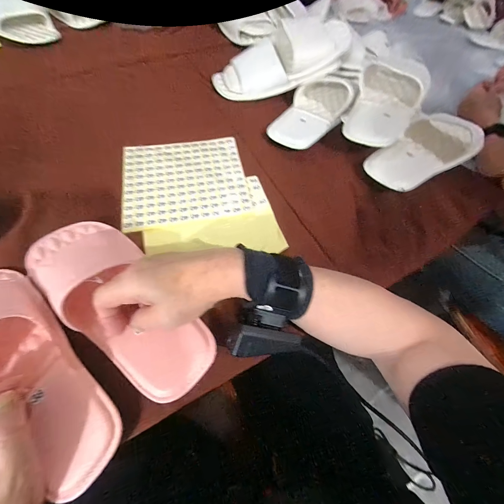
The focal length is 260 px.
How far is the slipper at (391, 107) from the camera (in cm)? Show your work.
Edge pixels: (404, 58), (370, 147)
Physical size across the view ≈ 16.0 cm
Size in the image = √((404 - 370)² + (147 - 58)²) = 95 px
Depth = focal length · physical size / size in the image = 260 · 16.0 / 95 = 43.8 cm
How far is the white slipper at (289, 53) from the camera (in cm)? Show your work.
Edge pixels: (213, 86), (349, 28)
Physical size across the view ≈ 26.6 cm
Size in the image = √((349 - 213)² + (86 - 28)²) = 148 px
Depth = focal length · physical size / size in the image = 260 · 26.6 / 148 = 46.7 cm
